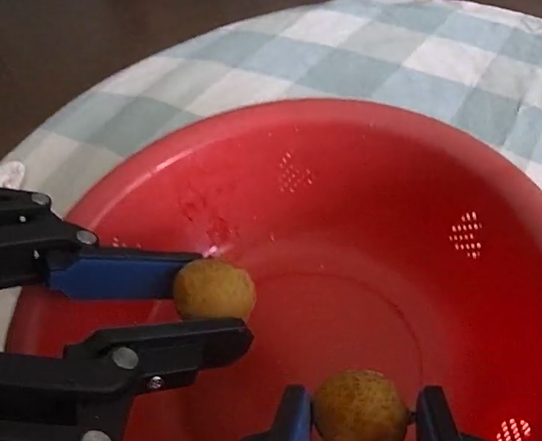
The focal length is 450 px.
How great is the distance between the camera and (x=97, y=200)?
0.561 ft

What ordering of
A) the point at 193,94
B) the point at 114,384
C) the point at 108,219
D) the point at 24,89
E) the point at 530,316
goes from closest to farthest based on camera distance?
1. the point at 114,384
2. the point at 530,316
3. the point at 108,219
4. the point at 193,94
5. the point at 24,89

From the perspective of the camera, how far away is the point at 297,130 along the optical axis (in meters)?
0.181

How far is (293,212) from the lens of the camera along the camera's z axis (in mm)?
194

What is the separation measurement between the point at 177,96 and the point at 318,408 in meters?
0.257

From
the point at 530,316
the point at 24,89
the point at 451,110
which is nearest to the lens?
the point at 530,316

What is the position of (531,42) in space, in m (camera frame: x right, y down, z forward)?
(0.197, -0.151, 0.298)

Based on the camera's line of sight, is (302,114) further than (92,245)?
Yes

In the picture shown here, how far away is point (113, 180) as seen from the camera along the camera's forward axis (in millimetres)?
175

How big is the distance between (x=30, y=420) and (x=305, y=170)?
0.452 ft

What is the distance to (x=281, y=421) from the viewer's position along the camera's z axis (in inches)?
3.87

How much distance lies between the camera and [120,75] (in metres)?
0.363

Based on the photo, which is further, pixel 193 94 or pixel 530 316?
pixel 193 94

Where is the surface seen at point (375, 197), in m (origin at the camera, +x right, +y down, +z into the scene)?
(0.043, -0.010, 0.183)

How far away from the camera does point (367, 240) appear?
189 millimetres

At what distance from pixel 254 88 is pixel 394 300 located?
188 millimetres

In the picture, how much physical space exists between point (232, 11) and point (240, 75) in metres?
1.468

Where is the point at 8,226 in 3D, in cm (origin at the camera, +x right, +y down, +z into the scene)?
(-8.8, -0.1, 13.1)

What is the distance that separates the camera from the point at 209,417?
0.160 m

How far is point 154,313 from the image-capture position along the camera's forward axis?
0.183 meters

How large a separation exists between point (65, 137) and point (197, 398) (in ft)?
0.790

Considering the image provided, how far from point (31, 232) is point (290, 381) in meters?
0.110
